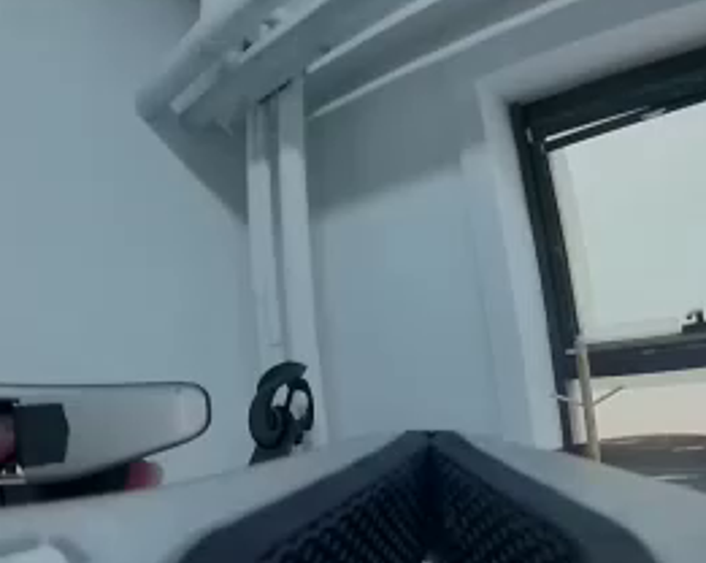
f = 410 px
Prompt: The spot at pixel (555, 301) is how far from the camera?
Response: Approximately 1213 millimeters

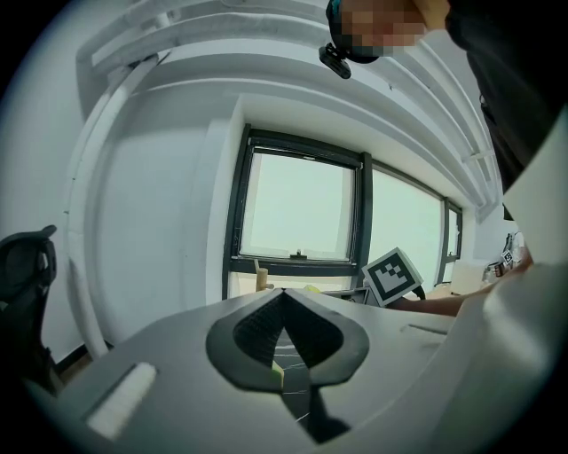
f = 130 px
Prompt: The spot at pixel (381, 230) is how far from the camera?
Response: Approximately 988 millimeters

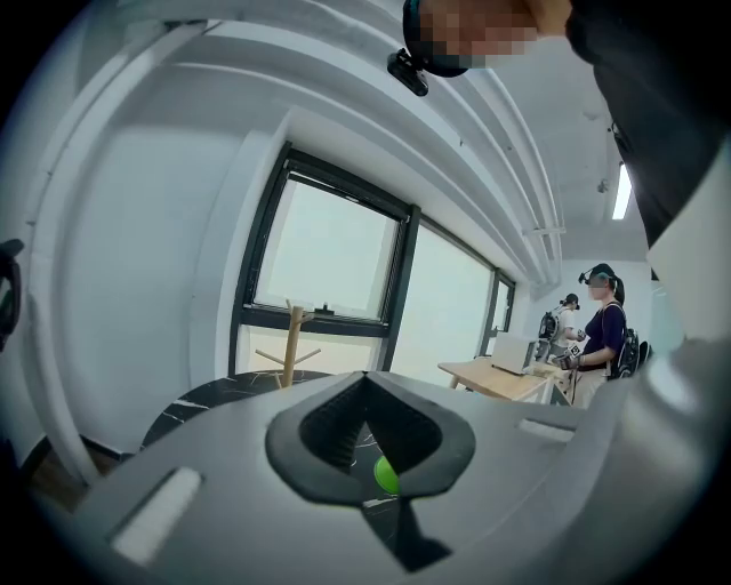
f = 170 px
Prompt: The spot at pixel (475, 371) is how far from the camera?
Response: Approximately 970 millimeters

